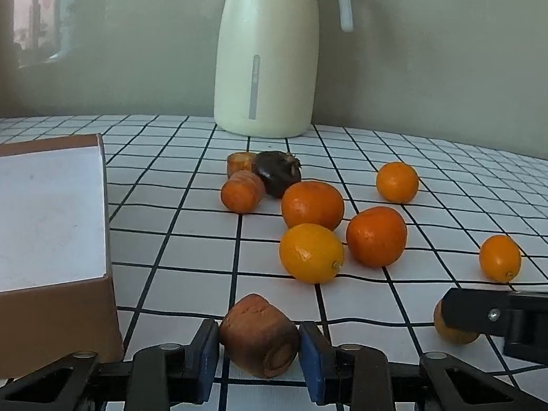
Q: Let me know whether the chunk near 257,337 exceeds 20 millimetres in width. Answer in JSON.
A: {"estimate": true}
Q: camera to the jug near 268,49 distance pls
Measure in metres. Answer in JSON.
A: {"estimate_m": 0.42}
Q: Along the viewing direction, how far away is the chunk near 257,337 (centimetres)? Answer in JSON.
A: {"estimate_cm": 13}
